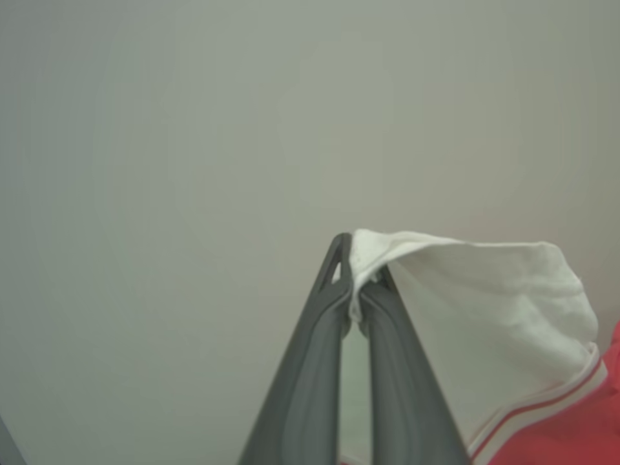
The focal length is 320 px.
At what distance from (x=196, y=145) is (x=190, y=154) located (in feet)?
0.036

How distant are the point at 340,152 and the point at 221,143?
12.2cm

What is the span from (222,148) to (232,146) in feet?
0.033

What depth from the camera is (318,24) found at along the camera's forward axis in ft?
1.008

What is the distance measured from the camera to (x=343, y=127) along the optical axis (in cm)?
32.1

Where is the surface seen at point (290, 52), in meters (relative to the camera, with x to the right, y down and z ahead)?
(-0.019, -0.182, 0.313)

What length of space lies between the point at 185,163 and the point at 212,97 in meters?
0.072

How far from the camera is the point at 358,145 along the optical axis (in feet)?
1.060

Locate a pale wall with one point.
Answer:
(186,130)

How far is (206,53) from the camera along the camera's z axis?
316 millimetres

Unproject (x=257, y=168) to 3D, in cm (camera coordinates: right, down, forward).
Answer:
(-5.3, -6.7, 33.1)

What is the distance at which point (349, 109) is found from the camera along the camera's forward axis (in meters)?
0.318

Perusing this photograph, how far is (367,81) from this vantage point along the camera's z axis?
0.316 m

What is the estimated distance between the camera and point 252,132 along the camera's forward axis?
32.7 centimetres

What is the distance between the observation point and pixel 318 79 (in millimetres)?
315
